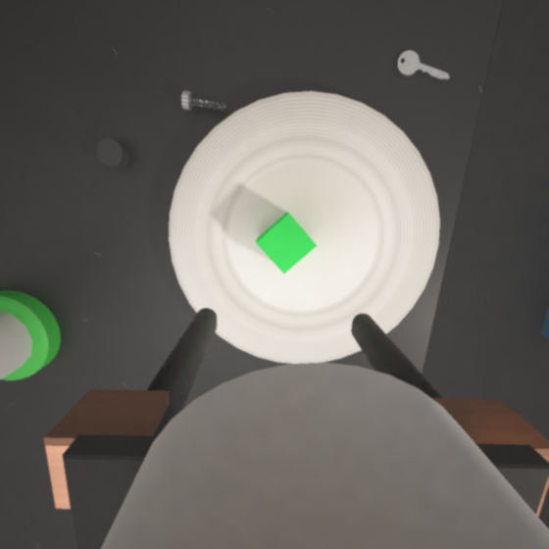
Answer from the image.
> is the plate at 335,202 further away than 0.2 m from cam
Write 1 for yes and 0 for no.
1
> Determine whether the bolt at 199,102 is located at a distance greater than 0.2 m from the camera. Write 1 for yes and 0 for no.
1
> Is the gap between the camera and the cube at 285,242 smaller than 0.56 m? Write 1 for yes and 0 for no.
1
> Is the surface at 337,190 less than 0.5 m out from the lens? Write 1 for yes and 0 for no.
1
